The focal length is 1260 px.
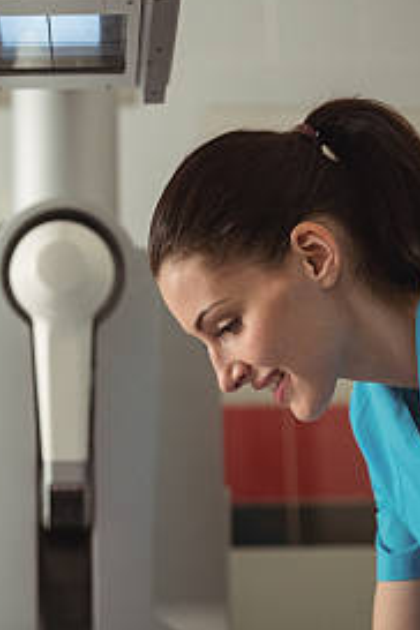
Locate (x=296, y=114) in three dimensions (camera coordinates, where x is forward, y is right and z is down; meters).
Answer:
(2.68, 0.18, -0.42)

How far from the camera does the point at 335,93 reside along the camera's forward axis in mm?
2702

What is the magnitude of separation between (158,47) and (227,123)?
4.39 feet

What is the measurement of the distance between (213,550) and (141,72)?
0.63 metres

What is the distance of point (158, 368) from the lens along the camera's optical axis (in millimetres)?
1623

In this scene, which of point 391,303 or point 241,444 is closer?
point 391,303

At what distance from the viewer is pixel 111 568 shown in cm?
156

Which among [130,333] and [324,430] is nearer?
[130,333]

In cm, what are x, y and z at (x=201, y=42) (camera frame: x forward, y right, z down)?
(268, -2, -58)

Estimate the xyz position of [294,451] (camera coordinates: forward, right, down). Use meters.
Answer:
(2.54, 0.17, 0.27)

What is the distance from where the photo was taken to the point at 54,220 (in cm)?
158

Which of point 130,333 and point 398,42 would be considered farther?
point 398,42

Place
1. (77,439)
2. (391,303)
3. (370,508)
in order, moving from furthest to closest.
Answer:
1. (370,508)
2. (77,439)
3. (391,303)

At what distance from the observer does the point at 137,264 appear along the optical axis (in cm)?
160

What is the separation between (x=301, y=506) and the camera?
2.52 meters

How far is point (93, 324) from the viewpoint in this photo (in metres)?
1.57

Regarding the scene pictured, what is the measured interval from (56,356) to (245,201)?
0.41 meters

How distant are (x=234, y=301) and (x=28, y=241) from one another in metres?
0.42

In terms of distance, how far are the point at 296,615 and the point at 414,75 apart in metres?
1.16

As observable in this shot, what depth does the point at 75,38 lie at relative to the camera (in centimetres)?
132

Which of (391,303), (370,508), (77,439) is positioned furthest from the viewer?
(370,508)

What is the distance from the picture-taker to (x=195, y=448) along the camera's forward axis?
5.44ft

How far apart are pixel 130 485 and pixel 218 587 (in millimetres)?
177
